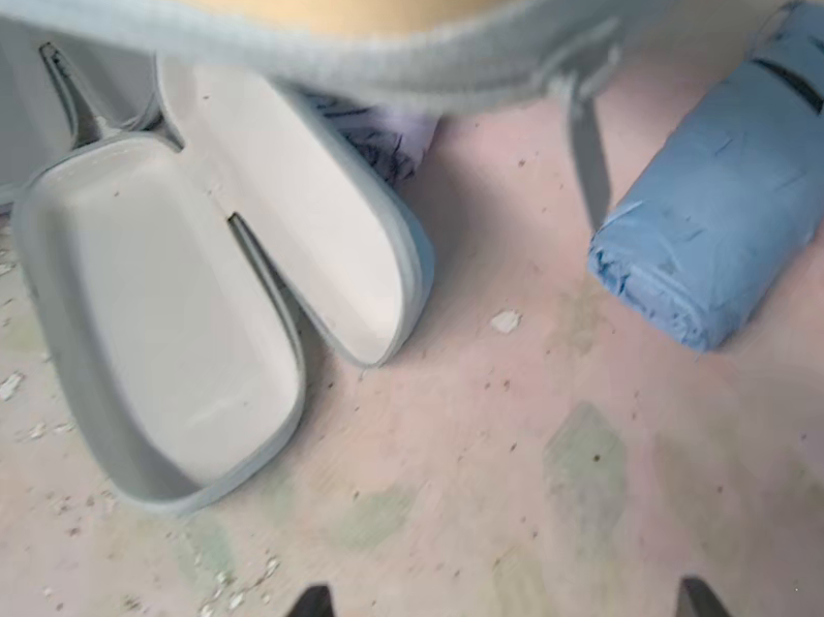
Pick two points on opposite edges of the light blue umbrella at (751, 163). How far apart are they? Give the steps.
Real size ≈ 6.3 cm
Opposite edges: (688, 114), (823, 219)
Apparent size = √((823 - 688)² + (219 - 114)²) = 171 px
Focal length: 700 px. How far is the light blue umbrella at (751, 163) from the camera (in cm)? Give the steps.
Depth = focal length × real size / apparent size = 700 × 6.3 / 171 = 25.8 cm
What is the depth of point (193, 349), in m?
0.303
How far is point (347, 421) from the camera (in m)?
0.282
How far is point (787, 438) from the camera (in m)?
0.257
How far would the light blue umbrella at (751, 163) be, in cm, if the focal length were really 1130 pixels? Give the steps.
Depth = focal length × real size / apparent size = 1130 × 6.3 / 171 = 41.6 cm
